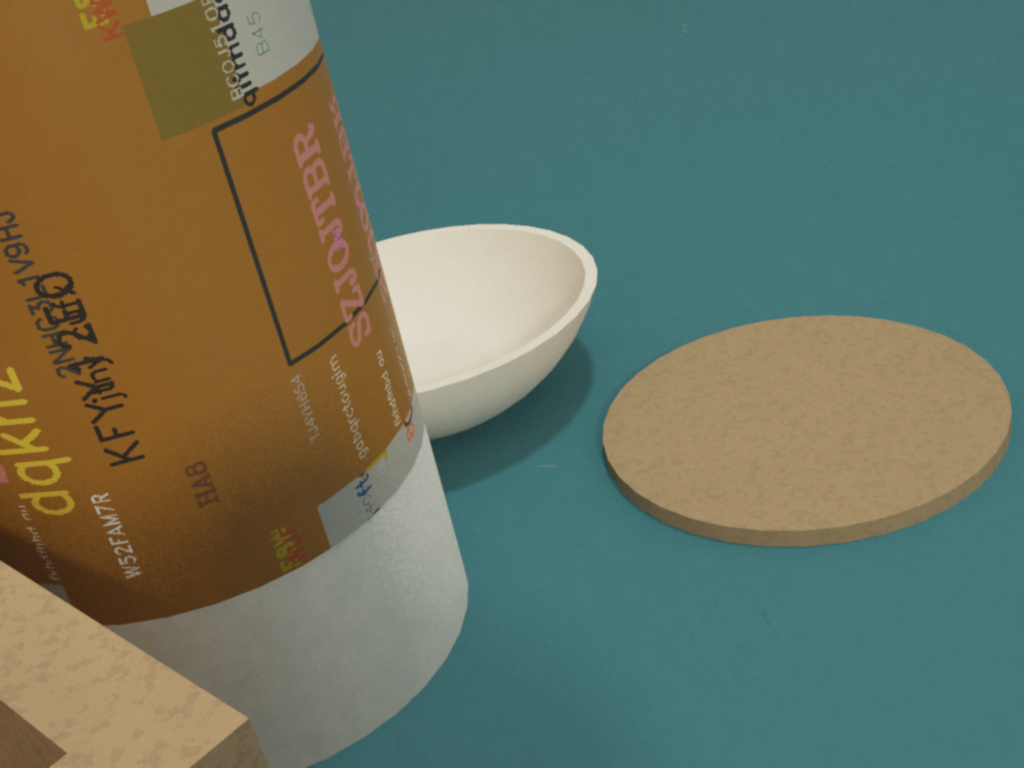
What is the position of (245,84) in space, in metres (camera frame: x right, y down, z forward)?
(-0.038, -0.043, 0.177)

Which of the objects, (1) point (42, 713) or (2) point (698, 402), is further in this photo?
(2) point (698, 402)

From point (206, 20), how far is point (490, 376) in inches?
4.93

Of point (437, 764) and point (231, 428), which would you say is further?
point (437, 764)

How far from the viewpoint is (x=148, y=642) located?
202mm

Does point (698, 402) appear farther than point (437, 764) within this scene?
Yes

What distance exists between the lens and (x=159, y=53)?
0.545ft

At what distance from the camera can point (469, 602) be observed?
251mm

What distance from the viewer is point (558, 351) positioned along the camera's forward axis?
29.5 cm

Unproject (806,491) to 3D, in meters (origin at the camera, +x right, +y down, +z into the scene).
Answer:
(0.061, 0.022, 0.254)

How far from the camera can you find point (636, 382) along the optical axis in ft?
1.007

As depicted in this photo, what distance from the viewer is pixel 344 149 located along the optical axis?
0.206 m

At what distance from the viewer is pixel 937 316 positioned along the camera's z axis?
314 millimetres

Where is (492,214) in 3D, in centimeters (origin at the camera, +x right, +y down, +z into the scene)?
(-0.7, -6.0, 43.8)

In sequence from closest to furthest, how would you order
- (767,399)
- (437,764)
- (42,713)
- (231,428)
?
1. (42,713)
2. (231,428)
3. (437,764)
4. (767,399)

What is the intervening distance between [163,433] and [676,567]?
0.110 meters

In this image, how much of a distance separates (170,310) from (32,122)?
3.2 cm

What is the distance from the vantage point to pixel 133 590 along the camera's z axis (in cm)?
19.7

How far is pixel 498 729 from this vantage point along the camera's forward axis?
8.61 inches

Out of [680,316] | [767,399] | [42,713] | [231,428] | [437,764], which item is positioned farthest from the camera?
[680,316]

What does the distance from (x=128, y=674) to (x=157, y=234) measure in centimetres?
6.7

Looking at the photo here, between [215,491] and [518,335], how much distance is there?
157 mm
